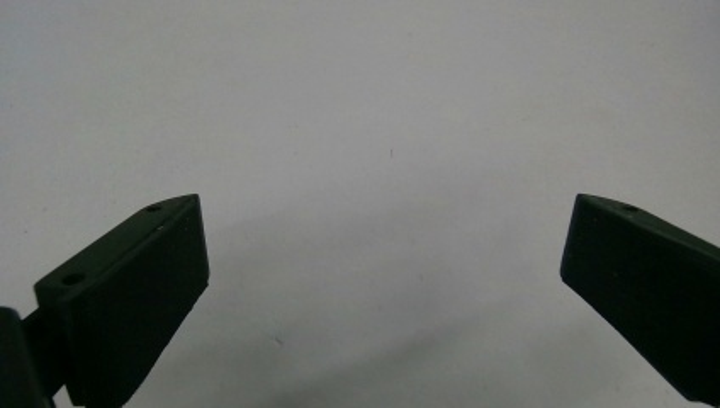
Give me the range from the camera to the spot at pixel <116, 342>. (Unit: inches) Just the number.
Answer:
2.4
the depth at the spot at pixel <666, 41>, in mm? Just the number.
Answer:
218
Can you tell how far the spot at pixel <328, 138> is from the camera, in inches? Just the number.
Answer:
6.7
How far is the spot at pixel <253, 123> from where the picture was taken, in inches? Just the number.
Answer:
6.8
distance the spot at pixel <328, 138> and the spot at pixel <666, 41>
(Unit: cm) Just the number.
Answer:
21.3
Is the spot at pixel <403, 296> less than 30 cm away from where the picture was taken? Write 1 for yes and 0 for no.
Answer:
1
